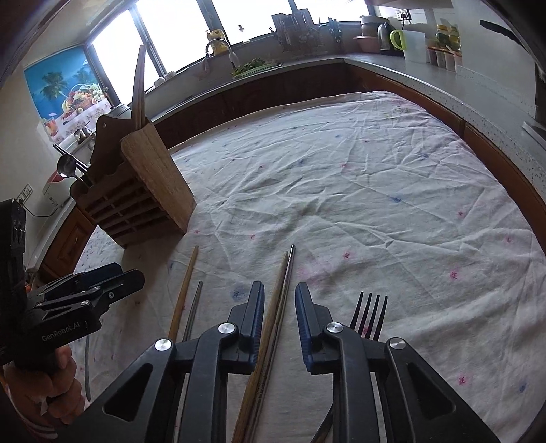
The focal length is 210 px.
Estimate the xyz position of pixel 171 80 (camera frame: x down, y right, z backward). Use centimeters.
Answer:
(-132.3, -91.4, -127.6)

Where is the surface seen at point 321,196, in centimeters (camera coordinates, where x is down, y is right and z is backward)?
(-3.9, 4.5, -21.2)

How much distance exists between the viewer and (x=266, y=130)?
372 mm

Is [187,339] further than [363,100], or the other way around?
[363,100]

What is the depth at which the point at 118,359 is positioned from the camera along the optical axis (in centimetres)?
14.8

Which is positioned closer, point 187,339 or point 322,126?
point 187,339

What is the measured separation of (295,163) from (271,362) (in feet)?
0.752

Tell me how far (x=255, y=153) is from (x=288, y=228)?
0.587 ft

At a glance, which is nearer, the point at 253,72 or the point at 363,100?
the point at 363,100

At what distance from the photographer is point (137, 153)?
0.169 meters

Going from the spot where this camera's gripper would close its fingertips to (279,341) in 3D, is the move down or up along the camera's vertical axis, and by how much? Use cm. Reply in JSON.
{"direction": "down", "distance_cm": 3.9}

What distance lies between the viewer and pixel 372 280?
142mm

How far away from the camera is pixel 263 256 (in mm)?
185

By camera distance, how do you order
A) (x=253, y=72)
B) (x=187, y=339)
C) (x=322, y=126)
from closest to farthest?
(x=187, y=339) → (x=322, y=126) → (x=253, y=72)

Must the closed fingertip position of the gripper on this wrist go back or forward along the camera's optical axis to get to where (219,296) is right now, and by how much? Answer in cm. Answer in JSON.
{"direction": "forward", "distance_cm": 4.3}

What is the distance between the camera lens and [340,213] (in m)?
0.190

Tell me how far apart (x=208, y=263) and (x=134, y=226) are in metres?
0.131

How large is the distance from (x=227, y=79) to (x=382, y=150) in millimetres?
1610

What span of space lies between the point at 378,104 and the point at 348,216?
0.313m

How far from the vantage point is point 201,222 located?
0.244m

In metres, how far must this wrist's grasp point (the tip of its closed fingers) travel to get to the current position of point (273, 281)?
0.037

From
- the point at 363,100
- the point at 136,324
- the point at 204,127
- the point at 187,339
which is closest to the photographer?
the point at 187,339

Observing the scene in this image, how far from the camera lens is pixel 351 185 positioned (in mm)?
210

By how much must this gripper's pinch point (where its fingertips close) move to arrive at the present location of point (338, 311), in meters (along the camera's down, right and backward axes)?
(0.018, 0.041, -0.007)

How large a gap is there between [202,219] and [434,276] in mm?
249

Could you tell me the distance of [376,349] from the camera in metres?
0.067

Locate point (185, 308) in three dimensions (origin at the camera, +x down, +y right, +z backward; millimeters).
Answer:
(69, -84, -172)
